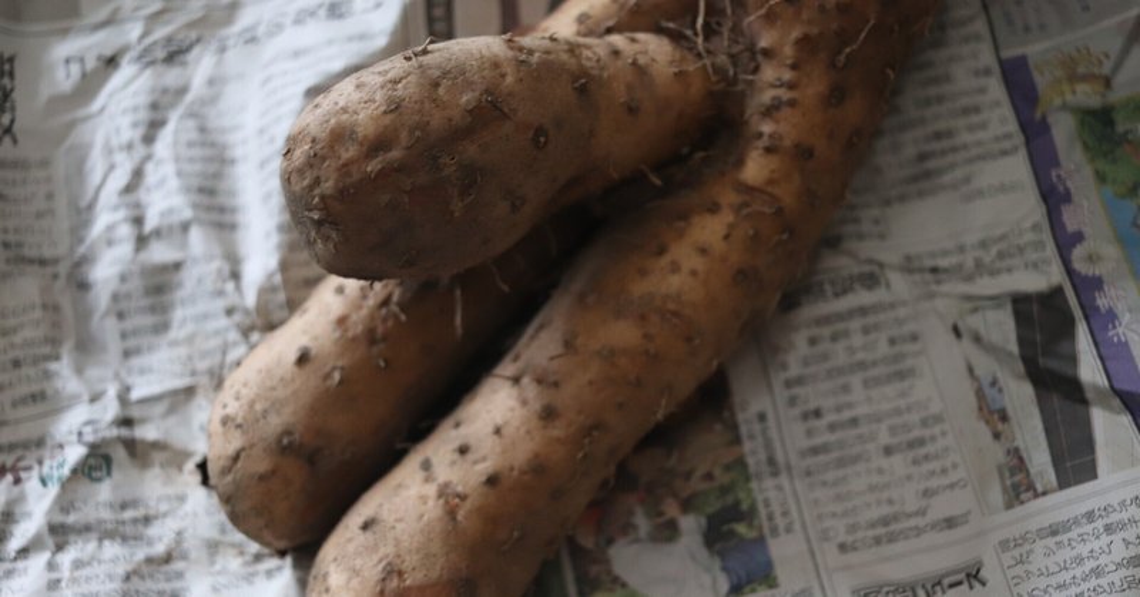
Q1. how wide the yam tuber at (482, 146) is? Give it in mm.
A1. 67 millimetres.

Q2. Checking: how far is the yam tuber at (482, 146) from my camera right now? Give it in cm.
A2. 51.3 centimetres.

